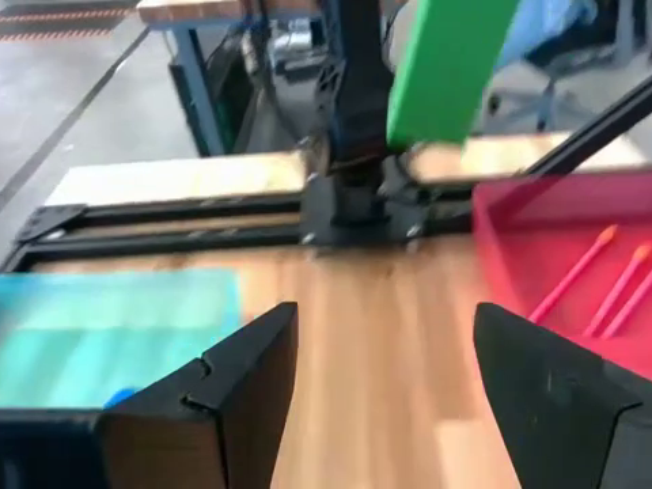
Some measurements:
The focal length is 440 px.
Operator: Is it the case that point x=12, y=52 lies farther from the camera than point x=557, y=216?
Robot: Yes
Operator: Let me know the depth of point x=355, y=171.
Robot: 17.3 inches
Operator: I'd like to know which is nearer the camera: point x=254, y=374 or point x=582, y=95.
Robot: Point x=254, y=374
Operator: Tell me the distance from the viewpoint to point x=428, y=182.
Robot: 19.2 inches
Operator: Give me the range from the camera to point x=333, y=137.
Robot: 16.1 inches
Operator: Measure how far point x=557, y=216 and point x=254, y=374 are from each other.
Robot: 18.1 inches
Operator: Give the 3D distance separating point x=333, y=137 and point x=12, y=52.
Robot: 172.0 inches
